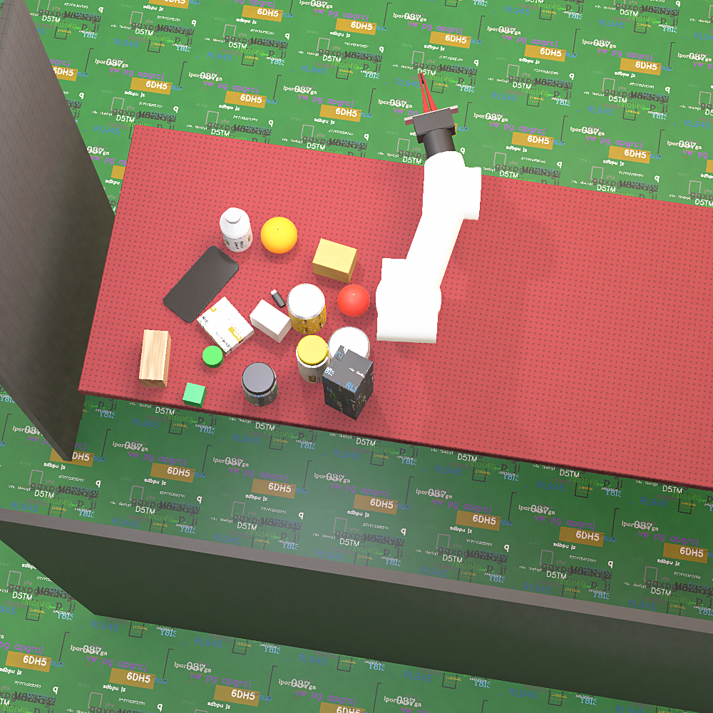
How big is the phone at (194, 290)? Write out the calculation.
True size ≈ 15.9 cm
Edge pixels: (174, 313), (226, 255)
Size in pixels = √((226 - 174)² + (313 - 255)²) = 78 px
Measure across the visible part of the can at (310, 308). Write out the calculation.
True size ≈ 7.1 cm
Edge pixels: (288, 310), (324, 307)
Size in pixels = √((324 - 288)² + (310 - 307)²) = 36 px
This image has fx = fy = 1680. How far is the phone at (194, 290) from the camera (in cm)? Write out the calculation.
Distance = focal length × true size / size in pixels = 1680 × 15.9 / 78 = 342.5 cm
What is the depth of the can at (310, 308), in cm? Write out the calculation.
Distance = focal length × true size / size in pixels = 1680 × 7.1 / 36 = 331.3 cm
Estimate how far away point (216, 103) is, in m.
4.288
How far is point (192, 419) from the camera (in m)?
4.059
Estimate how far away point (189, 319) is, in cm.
337.1
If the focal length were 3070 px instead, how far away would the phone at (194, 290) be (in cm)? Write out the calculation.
Distance = focal length × true size / size in pixels = 3070 × 15.9 / 78 = 625.8 cm
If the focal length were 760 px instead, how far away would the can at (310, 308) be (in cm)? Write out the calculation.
Distance = focal length × true size / size in pixels = 760 × 7.1 / 36 = 149.9 cm
